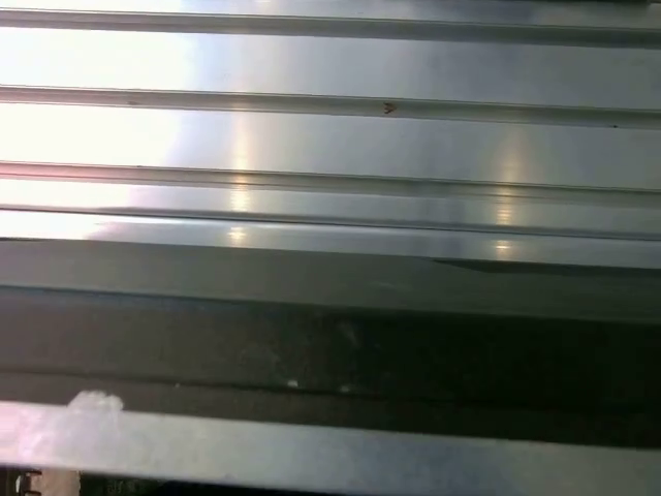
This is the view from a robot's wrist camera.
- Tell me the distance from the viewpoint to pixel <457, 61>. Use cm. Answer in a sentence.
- I'd estimate 20.4cm.
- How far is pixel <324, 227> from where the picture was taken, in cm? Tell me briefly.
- Approximately 22.6cm.
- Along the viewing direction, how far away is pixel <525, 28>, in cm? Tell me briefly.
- Close to 20.3cm.
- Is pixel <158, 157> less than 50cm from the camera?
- yes
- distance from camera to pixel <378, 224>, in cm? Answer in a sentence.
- Its depth is about 22.5cm.
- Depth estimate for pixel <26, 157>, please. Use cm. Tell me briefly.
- Looks like 22.4cm.
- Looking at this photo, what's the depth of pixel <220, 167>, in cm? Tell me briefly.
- 22.0cm.
